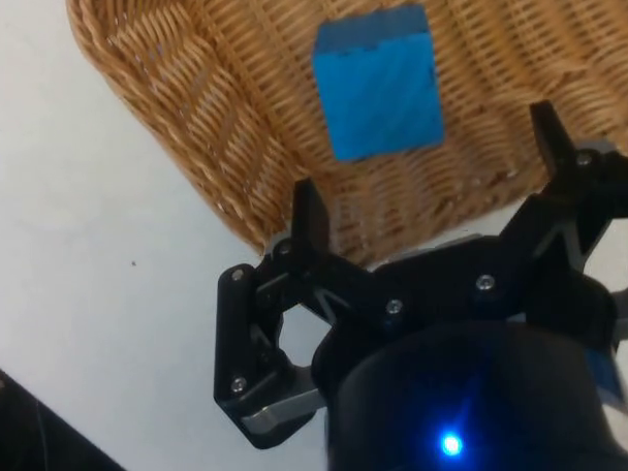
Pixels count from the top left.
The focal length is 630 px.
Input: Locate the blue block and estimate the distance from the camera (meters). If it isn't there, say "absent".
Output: 379,82, 0.259 m
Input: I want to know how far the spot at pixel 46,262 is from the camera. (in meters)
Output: 0.421
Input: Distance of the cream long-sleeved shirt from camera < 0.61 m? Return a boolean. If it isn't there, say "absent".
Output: absent
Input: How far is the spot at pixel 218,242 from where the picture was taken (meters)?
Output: 0.396
